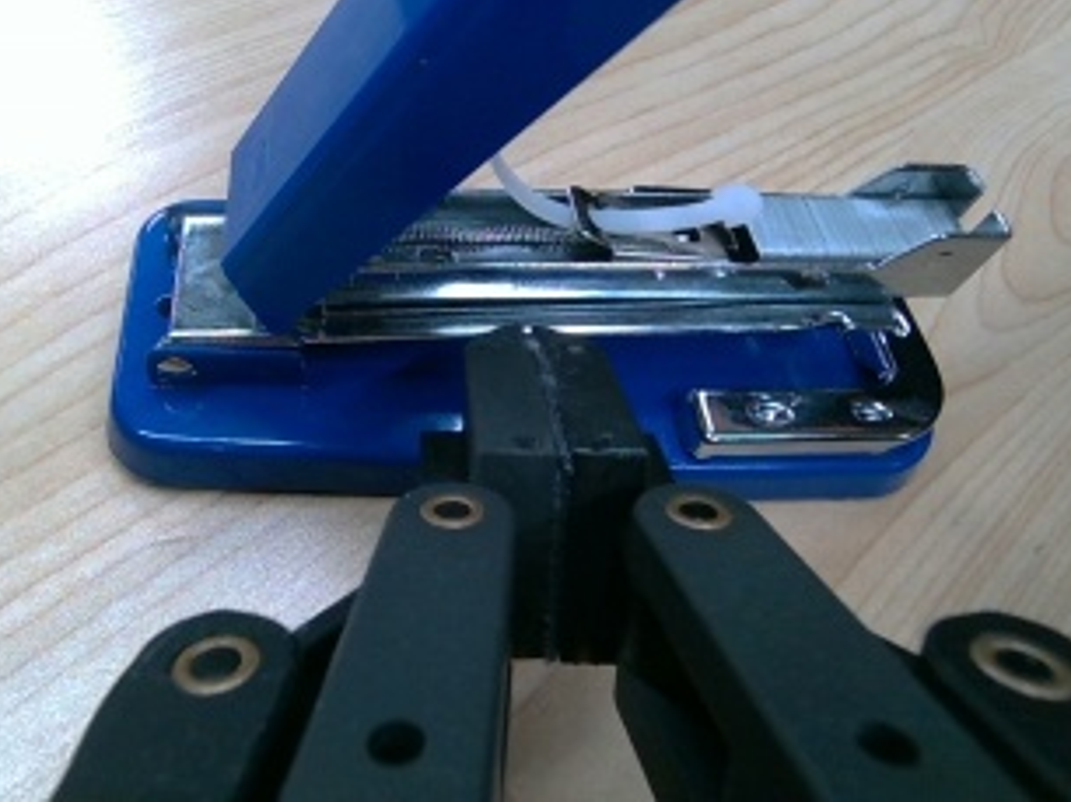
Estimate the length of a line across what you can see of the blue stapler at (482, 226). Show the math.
Actual span ≈ 13.0 cm
Endpoints: (146, 224), (1007, 231)
Span in the image = √((1007 - 146)² + (231 - 224)²) = 861 px
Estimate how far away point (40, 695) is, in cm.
9.3
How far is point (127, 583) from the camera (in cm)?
10.2
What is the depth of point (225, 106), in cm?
15.8
